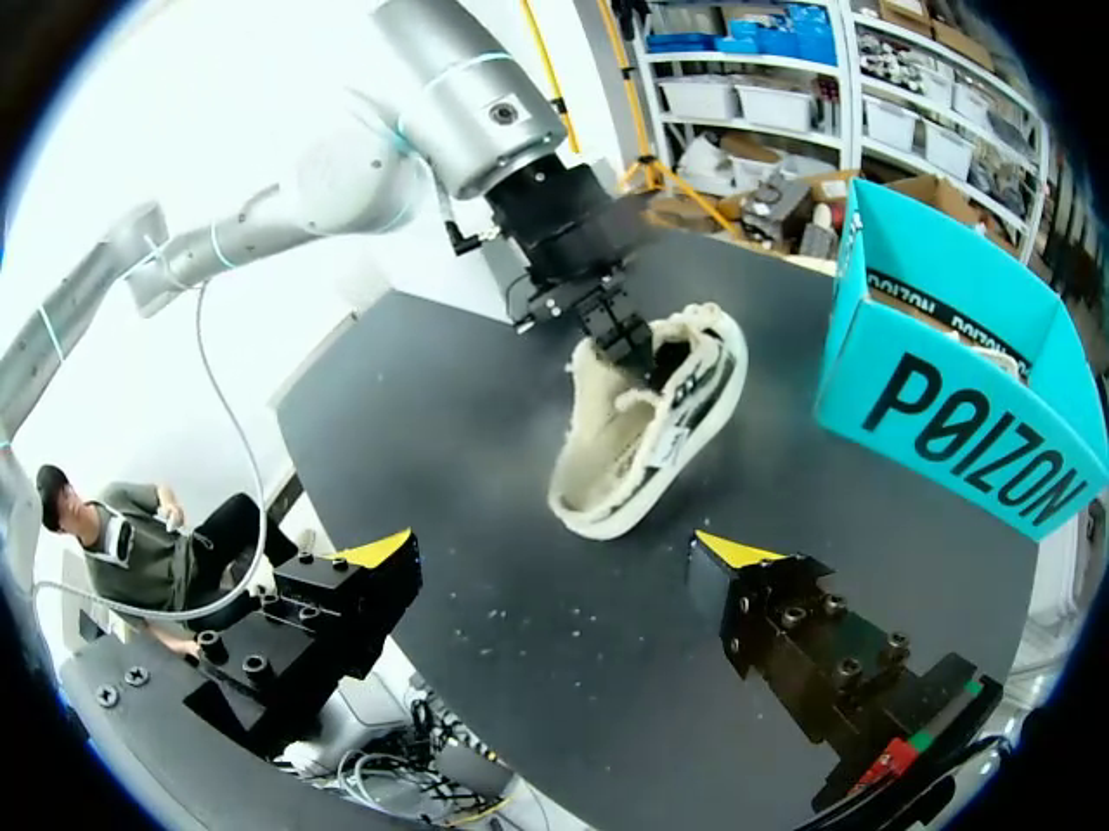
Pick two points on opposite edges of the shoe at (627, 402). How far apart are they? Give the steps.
Actual span ≈ 13.0 cm
Edge pixels: (572, 354), (690, 458)
Span in pixels = √((690 - 572)² + (458 - 354)²) = 157 px
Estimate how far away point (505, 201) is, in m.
0.204
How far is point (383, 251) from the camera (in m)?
0.573
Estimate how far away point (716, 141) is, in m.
1.788
